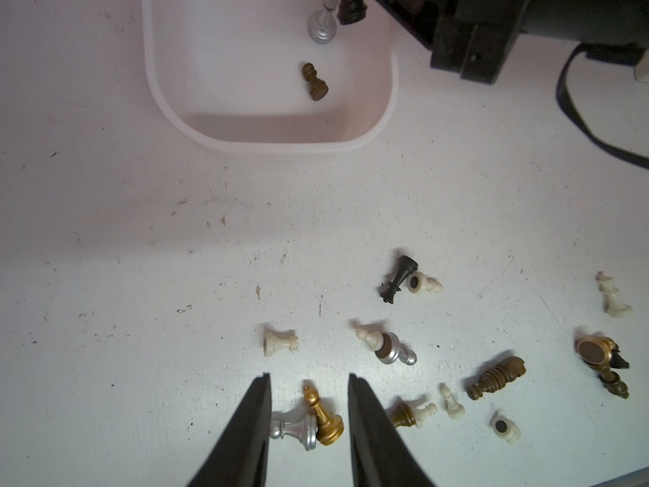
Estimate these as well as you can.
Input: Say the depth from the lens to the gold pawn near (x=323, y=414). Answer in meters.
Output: About 0.228 m.
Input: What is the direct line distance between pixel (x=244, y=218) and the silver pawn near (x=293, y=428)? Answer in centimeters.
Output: About 16.7 cm.
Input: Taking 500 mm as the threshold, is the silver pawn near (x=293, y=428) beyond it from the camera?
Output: No.
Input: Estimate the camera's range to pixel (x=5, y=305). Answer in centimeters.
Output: About 18.2 cm.
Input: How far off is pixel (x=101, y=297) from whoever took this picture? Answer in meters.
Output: About 0.197 m.
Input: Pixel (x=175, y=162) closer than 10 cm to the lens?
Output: No.
